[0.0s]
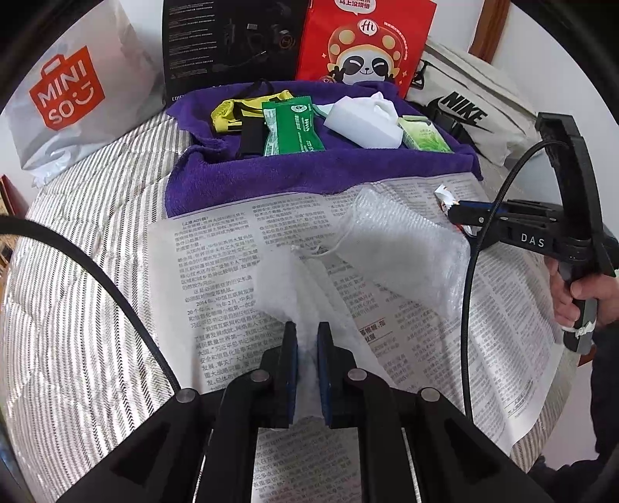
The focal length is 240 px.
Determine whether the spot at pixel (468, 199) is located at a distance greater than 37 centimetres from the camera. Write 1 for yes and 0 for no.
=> 0
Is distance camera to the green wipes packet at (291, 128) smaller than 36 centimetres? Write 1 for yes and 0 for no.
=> 1
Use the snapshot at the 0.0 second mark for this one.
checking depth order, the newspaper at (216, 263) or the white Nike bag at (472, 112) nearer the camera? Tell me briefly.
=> Looks like the newspaper.
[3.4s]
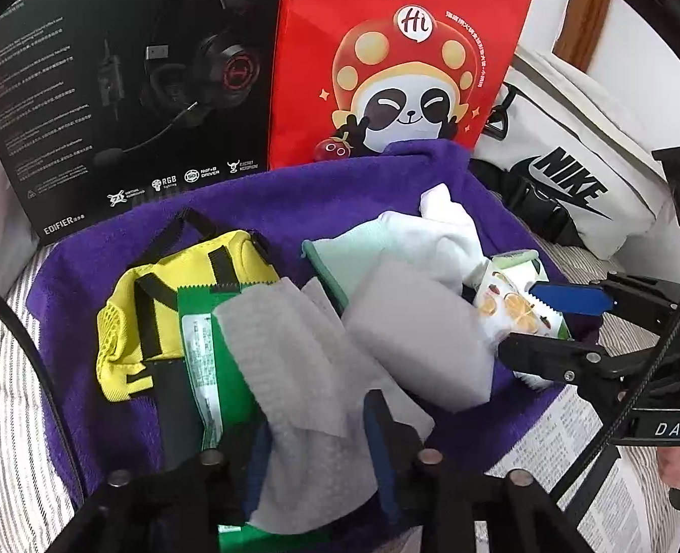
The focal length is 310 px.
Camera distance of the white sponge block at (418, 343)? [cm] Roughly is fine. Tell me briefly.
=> 13 centimetres from the camera.
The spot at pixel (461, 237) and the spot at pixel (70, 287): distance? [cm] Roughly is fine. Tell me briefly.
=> Estimated: 24 centimetres.
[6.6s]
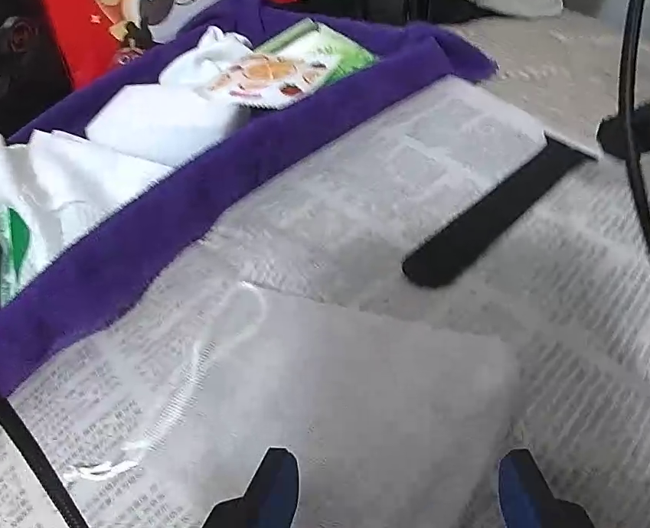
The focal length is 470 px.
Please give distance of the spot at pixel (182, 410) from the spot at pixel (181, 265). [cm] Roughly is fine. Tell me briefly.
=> approx 7 centimetres
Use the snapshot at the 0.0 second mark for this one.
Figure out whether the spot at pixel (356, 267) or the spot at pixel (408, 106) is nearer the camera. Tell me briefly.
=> Going with the spot at pixel (356, 267).
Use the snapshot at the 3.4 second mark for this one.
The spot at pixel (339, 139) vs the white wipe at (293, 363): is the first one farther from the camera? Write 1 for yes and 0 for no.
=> 1
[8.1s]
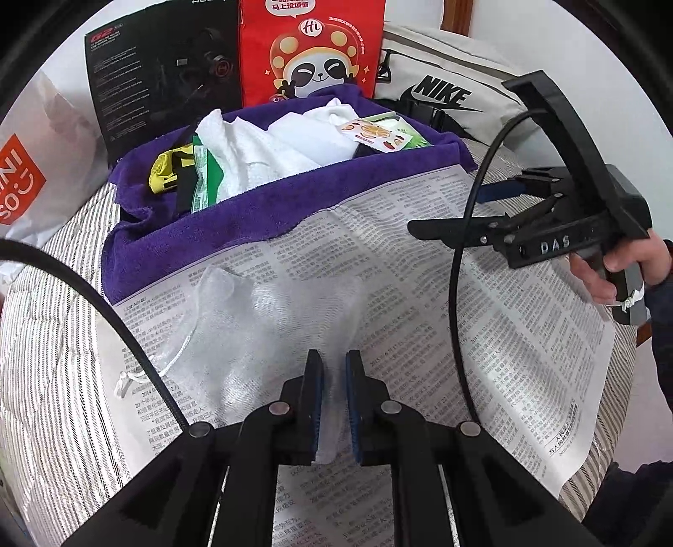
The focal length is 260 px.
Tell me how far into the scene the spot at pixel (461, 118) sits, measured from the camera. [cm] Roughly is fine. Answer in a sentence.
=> That's 33 centimetres.
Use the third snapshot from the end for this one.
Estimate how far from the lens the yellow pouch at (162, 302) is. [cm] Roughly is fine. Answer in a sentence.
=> I'd say 14 centimetres.
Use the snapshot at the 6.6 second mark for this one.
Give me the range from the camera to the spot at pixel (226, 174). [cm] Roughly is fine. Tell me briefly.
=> 20 centimetres or so.
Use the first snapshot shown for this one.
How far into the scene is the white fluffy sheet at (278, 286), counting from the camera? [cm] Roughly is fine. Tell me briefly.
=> Roughly 13 centimetres.
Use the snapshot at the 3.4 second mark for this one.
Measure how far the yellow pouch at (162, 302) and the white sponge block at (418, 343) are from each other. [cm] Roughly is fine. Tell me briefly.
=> Best guess: 13 centimetres.
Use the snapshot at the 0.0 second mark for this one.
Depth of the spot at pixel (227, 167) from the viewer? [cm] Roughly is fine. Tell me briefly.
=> Around 14 centimetres.
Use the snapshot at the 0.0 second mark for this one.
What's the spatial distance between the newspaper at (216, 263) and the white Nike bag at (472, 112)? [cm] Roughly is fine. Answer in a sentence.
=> It's about 51 centimetres.
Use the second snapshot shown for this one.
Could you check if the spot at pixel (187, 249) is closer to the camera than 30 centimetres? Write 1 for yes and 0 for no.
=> 1
